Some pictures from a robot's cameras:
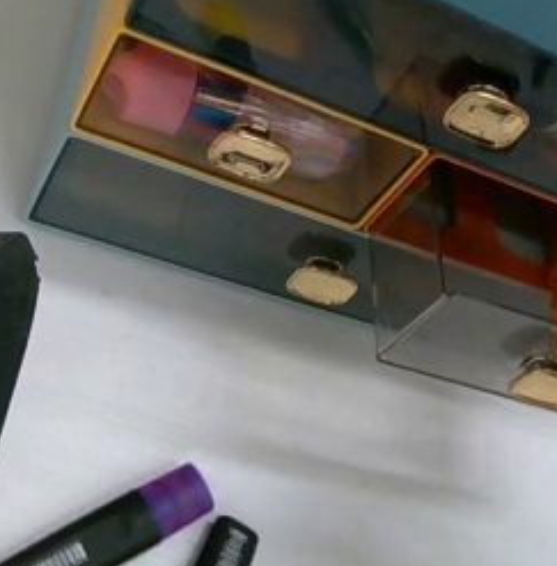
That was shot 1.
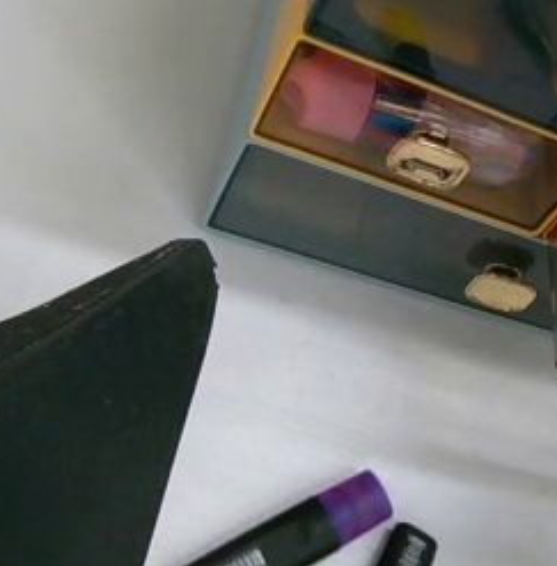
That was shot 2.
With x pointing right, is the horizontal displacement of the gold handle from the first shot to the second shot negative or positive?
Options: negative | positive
positive
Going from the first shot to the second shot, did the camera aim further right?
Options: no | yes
no
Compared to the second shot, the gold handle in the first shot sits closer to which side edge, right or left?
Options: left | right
left
